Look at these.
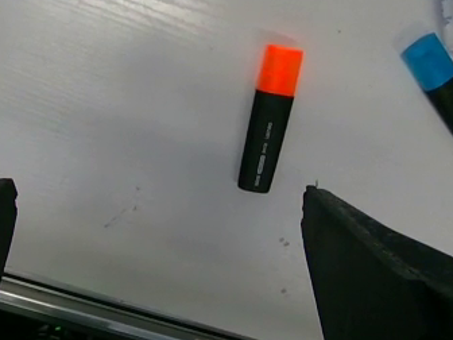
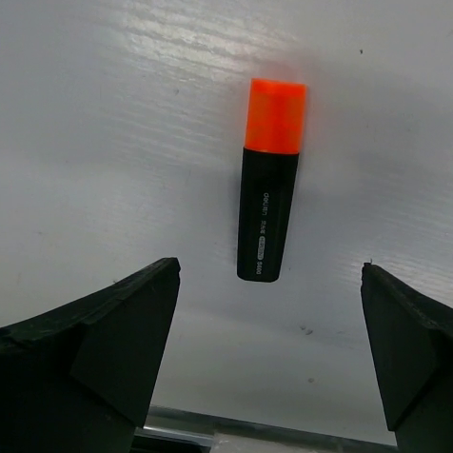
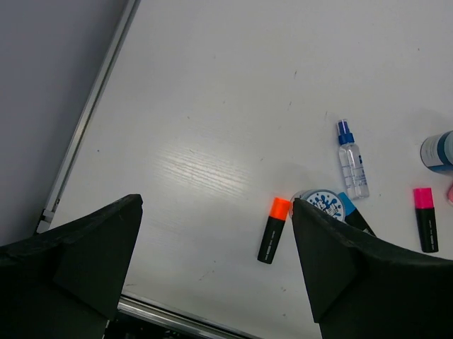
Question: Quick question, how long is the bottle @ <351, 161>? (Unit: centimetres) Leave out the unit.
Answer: 13.0

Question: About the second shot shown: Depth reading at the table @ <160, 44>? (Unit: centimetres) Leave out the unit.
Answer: 17.4

